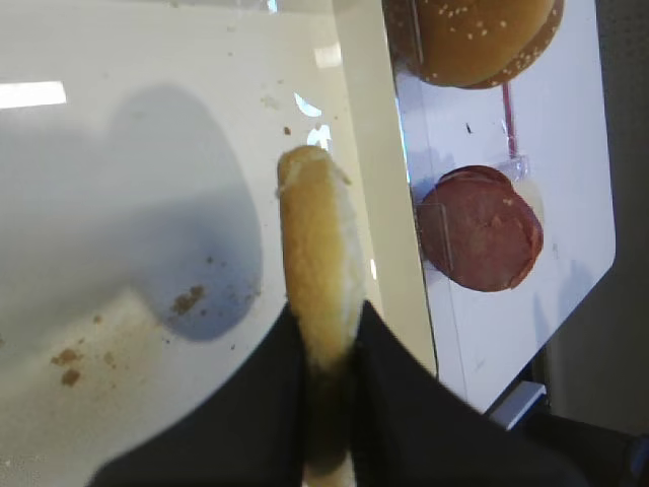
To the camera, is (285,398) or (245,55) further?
(245,55)

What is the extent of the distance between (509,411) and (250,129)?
38.0 cm

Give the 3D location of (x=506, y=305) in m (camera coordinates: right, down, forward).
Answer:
(0.142, 0.067, 0.392)

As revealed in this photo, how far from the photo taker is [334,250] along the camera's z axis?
10.0 centimetres

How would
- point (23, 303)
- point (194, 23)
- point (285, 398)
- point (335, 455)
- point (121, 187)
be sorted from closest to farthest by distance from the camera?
point (285, 398), point (335, 455), point (23, 303), point (121, 187), point (194, 23)

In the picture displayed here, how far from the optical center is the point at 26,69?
14.9cm

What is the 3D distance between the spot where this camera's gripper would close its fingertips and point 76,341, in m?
0.089

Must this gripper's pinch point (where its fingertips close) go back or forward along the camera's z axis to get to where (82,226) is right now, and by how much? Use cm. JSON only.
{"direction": "forward", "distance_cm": 3.9}

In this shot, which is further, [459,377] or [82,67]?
[459,377]

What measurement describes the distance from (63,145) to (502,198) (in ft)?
0.621

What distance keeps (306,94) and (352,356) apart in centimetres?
16.0

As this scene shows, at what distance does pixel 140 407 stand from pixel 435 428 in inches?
5.52

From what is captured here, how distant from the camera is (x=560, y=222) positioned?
0.475 metres

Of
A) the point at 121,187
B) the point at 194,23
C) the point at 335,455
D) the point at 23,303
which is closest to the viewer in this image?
the point at 335,455

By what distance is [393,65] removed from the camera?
24.3 cm

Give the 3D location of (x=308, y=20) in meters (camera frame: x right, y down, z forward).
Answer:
(-0.008, -0.093, 0.233)

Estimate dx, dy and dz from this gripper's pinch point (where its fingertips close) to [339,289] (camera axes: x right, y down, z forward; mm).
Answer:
(2, -14, -22)

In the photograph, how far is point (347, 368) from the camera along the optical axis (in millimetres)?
98

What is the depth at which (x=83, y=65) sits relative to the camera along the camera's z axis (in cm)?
16.1

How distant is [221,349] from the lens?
198 millimetres

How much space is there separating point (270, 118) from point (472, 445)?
17.7 cm

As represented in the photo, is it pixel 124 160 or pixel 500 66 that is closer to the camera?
pixel 124 160

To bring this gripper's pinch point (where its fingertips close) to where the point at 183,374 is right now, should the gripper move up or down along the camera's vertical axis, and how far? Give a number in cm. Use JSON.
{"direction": "down", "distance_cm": 3.0}

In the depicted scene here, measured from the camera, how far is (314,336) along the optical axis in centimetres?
9.8

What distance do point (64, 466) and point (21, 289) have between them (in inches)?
2.27

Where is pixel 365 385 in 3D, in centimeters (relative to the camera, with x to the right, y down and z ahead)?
(0.7, 2.8, 8.4)

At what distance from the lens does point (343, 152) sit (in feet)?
0.822
